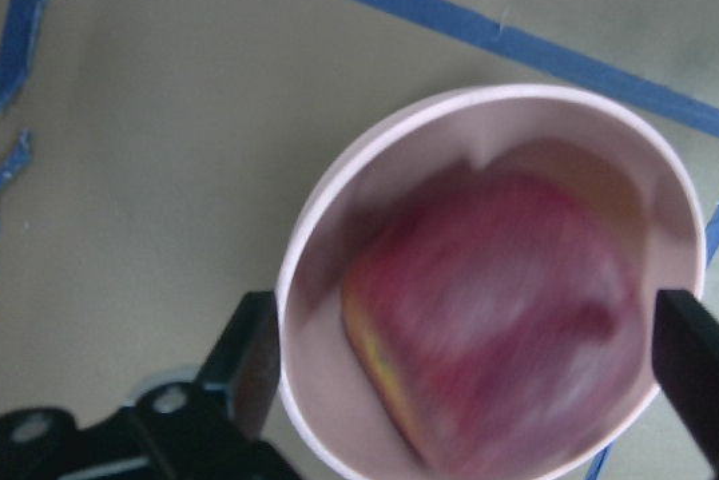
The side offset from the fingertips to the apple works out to eight millimetres to the right.
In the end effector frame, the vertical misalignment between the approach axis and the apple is four millimetres down.
